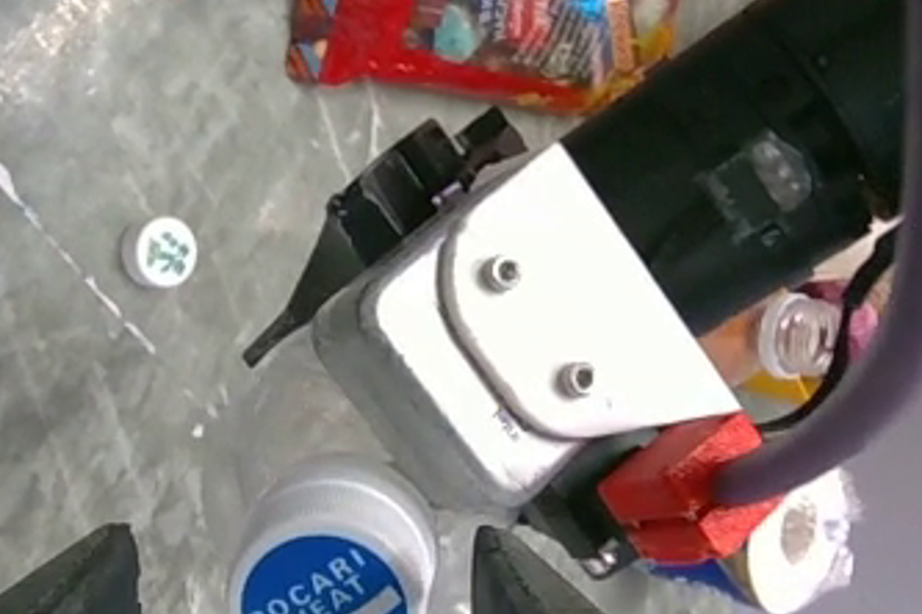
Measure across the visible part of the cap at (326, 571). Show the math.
Real size ≈ 2.9 cm
Edge pixels: (239, 550), (427, 597)
Size in pixels = √((427 - 239)² + (597 - 550)²) = 194 px
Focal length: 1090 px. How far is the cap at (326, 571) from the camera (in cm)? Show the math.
Depth = focal length · real size / size in pixels = 1090 · 2.9 / 194 = 16.3 cm
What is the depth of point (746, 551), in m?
0.610
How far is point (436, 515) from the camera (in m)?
0.182
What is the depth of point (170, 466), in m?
0.483
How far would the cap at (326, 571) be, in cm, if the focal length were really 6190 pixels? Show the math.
Depth = focal length · real size / size in pixels = 6190 · 2.9 / 194 = 92.5 cm
